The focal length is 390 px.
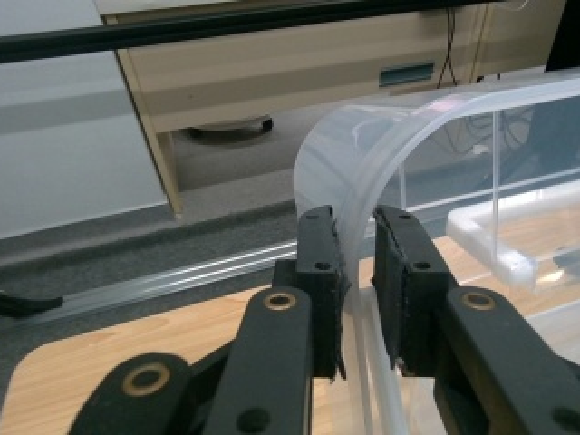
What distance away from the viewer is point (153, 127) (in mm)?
1265

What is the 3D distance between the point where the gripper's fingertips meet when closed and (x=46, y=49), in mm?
859

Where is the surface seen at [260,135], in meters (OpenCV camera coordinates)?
(-0.139, -0.392, 1.887)

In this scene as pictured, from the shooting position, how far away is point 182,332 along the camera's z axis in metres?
0.373

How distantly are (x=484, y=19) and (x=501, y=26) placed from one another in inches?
3.13

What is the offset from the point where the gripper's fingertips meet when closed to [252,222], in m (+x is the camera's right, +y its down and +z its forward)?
(-0.147, 0.009, 1.309)

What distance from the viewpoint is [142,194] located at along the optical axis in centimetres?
137.3

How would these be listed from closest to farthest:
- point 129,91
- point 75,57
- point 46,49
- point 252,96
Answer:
1. point 46,49
2. point 75,57
3. point 129,91
4. point 252,96

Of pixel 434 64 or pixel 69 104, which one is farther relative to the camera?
pixel 434 64

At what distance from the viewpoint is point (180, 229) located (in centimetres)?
142.0

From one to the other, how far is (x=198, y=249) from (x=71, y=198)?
1.425 ft

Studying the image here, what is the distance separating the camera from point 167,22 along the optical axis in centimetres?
79.8

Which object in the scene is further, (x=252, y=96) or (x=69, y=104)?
(x=252, y=96)

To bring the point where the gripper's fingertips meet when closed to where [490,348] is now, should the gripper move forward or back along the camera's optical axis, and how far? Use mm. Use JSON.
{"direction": "back", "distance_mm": 55}

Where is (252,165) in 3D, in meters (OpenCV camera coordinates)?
(-0.155, -0.220, 1.688)

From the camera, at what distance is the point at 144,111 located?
1227mm

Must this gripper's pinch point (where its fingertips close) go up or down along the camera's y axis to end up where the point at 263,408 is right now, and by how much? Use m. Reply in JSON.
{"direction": "down", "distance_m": 0.017}

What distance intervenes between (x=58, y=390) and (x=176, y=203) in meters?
1.131

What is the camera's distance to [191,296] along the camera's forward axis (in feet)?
3.905

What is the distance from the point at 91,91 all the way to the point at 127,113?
0.352 feet

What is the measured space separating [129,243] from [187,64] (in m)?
0.628

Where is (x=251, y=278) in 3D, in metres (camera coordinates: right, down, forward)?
(-0.118, 0.187, 1.223)

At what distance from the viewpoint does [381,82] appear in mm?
1392

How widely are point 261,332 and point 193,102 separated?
4.208 ft

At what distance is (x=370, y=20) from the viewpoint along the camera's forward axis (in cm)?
124.6

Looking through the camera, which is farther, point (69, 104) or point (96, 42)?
point (69, 104)

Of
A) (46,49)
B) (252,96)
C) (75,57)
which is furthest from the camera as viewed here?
(252,96)
